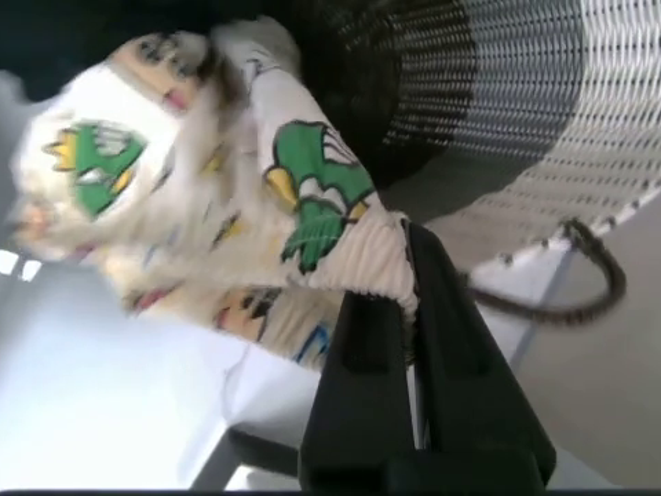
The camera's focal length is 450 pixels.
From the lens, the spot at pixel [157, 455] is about seventy-one centimetres away.
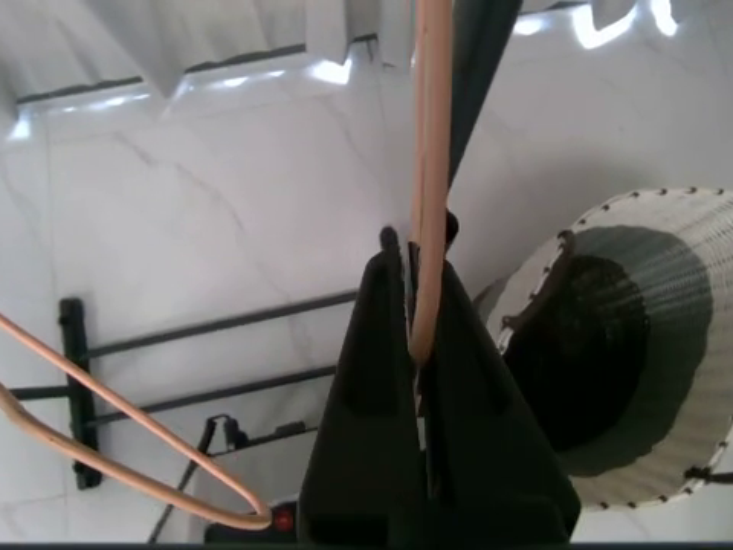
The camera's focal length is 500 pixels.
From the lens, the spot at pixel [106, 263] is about one hundred eleven centimetres away.
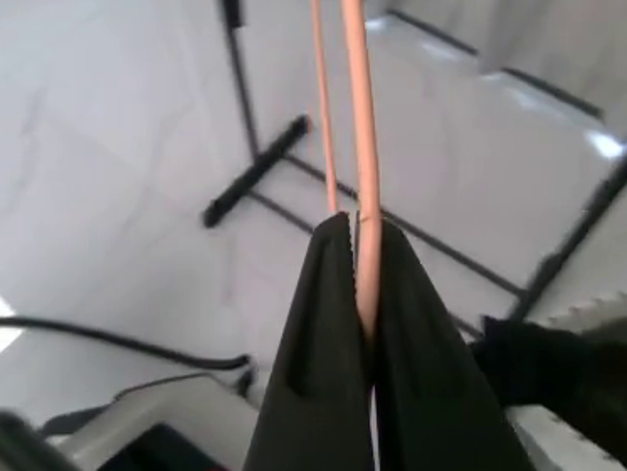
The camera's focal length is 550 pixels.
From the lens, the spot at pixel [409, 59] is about one hundred sixty-one centimetres away.
